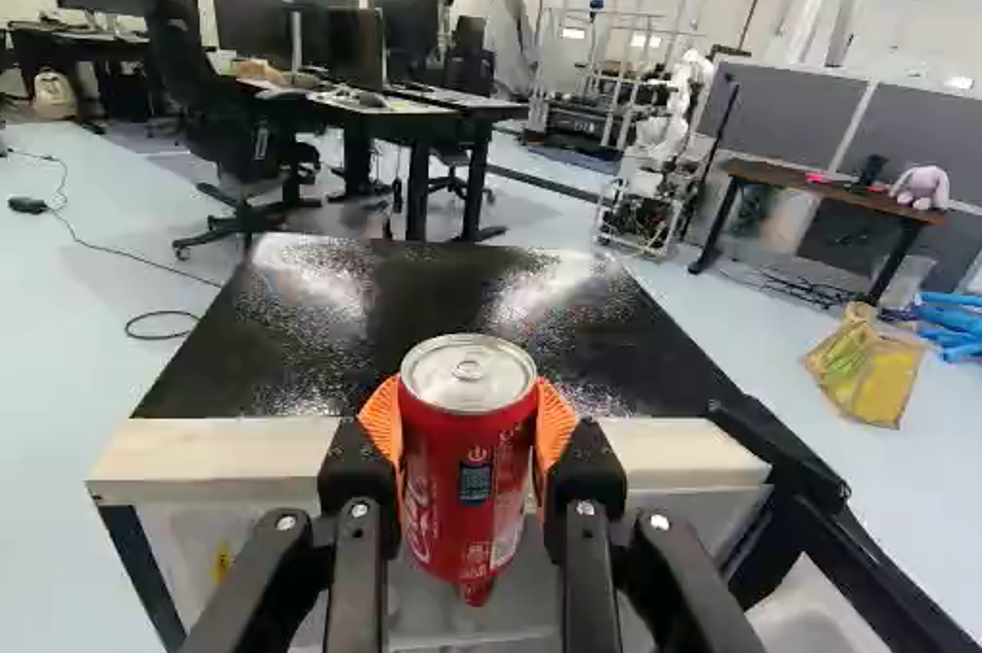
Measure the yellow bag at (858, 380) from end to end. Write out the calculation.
Real size ≈ 32.6 cm
Edge pixels: (838, 408), (890, 337)
Apparent size = √((890 − 838)² + (408 − 337)²) = 88 px
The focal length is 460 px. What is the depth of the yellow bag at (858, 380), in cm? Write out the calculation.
Depth = focal length × real size / apparent size = 460 × 32.6 / 88 = 170.4 cm
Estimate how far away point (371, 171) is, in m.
3.870
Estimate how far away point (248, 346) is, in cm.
39.7
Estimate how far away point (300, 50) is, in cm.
252.7
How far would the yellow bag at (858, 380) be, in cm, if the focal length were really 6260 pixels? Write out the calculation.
Depth = focal length × real size / apparent size = 6260 × 32.6 / 88 = 2319.0 cm
